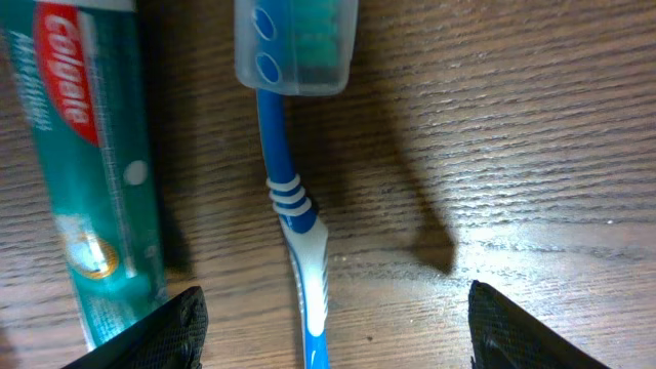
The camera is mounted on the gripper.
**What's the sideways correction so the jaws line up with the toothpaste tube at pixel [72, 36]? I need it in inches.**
Looks like 1.8 inches to the left.

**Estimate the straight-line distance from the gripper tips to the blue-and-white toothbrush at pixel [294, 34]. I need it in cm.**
roughly 7.1 centimetres

